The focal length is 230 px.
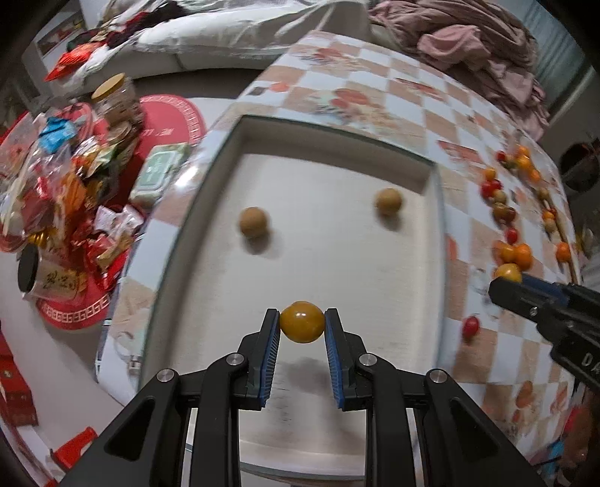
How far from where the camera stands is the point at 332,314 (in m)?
0.116

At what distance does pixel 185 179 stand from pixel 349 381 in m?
0.231

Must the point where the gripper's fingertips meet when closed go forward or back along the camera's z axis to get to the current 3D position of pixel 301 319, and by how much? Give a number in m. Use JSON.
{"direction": "back", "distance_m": 0.019}

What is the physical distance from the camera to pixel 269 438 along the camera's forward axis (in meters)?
0.138

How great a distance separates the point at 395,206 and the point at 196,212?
169 millimetres

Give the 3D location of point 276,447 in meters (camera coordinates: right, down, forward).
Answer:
(-0.020, 0.151, 0.135)

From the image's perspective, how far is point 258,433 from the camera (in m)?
0.138

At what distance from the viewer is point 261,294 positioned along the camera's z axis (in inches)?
6.86

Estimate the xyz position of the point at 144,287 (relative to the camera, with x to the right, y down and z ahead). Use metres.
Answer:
(-0.144, 0.029, 0.173)

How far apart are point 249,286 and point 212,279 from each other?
0.032m

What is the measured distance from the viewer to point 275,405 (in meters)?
0.147

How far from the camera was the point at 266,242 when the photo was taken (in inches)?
7.43

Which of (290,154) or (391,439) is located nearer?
(391,439)

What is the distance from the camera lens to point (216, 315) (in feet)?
0.546

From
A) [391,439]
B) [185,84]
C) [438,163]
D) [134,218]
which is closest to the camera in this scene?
[391,439]

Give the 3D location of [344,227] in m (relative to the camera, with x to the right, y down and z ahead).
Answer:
(0.037, -0.025, 0.200)

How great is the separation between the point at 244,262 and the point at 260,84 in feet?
0.881

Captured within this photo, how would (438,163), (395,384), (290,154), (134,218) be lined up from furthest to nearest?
1. (134,218)
2. (438,163)
3. (290,154)
4. (395,384)

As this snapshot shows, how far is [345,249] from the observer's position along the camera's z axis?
0.193 metres

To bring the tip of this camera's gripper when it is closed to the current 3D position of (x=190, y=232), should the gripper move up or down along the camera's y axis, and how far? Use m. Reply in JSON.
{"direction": "up", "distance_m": 0.054}

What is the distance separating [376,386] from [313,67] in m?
0.424

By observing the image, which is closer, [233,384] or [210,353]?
[233,384]

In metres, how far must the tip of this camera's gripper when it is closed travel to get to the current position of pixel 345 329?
0.057

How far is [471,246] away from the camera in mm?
211

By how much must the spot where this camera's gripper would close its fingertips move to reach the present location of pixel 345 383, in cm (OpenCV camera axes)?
(1.5, 1.0, -5.9)

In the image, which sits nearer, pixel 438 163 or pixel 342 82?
pixel 438 163

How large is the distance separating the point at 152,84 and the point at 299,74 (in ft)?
5.180
